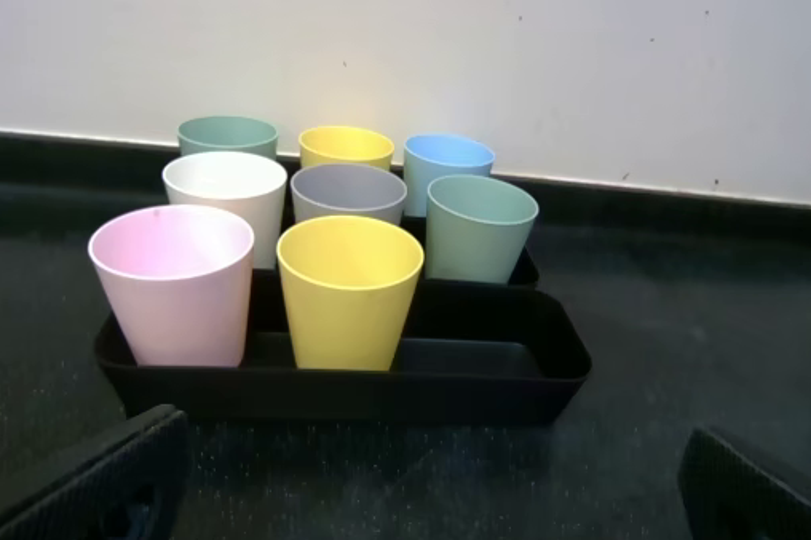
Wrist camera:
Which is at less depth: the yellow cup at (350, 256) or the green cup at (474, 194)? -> The yellow cup.
